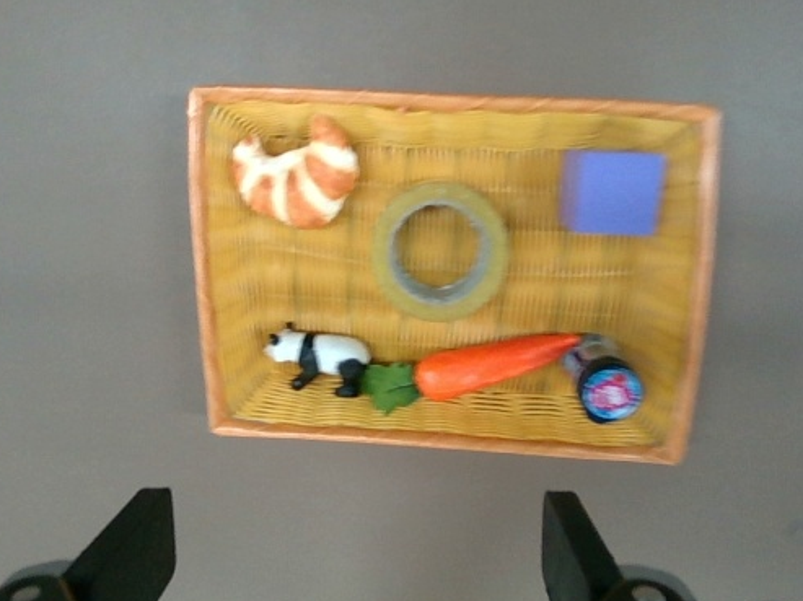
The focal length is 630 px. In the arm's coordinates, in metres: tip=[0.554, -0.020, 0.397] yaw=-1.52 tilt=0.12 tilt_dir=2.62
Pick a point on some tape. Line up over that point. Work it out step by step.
Tape: at (434, 303)
Going straight down, the gripper lands at: (415, 275)
Gap right in the picture ≈ 0.016 m
Gap up in the picture ≈ -0.016 m
Picture right, in the arm's axes = (cos(yaw), sin(yaw)) = (cos(-1.52), sin(-1.52)) = (0.051, -0.999)
Picture up, in the arm's axes = (-sin(yaw), cos(yaw)) = (0.999, 0.051)
Move = gap right * picture right + gap up * picture up = 0.016 * (0.051, -0.999) + (-0.016) * (0.999, 0.051) = (-0.015, -0.017) m
New position = tip + move = (0.554, -0.020) + (-0.015, -0.017) = (0.539, -0.037) m
Distance to move = sqrt((-0.015)^2 + (-0.017)^2) = 0.023 m
Lined up before the move (within 0.02 m)? 0.023 >= 0.02, so no
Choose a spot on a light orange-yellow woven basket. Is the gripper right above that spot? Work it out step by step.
Light orange-yellow woven basket: at (637, 290)
Going straight down, the gripper lands at: (415, 275)
Gap right in the picture ≈ 0.191 m
Gap up in the picture ≈ -0.013 m
Picture right, in the arm's axes = (cos(yaw), sin(yaw)) = (cos(-1.52), sin(-1.52)) = (0.051, -0.999)
Picture up, in the arm's axes = (-sin(yaw), cos(yaw)) = (0.999, 0.051)
Move = gap right * picture right + gap up * picture up = 0.191 * (0.051, -0.999) + (-0.013) * (0.999, 0.051) = (-0.003, -0.191) m
New position = tip + move = (0.554, -0.020) + (-0.003, -0.191) = (0.551, -0.211) m
Distance to move = sqrt((-0.003)^2 + (-0.191)^2) = 0.191 m
Lined up (within 0.02 m)? 0.191 >= 0.02, so no
